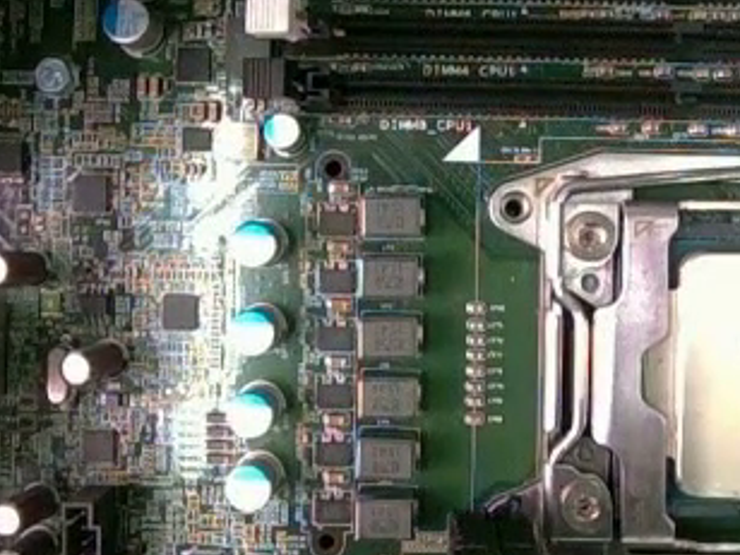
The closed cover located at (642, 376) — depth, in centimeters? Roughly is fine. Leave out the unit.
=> 16
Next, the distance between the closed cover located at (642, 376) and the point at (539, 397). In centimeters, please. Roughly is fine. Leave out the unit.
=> 2
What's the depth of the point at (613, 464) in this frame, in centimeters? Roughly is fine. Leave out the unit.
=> 16
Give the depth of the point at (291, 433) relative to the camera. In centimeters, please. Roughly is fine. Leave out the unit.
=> 17
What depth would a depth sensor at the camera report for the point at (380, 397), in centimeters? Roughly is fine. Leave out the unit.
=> 16
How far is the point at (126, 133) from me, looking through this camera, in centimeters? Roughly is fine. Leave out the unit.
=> 17
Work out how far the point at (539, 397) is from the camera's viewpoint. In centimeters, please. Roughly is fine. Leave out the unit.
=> 17
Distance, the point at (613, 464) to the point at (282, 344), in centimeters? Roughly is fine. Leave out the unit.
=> 6
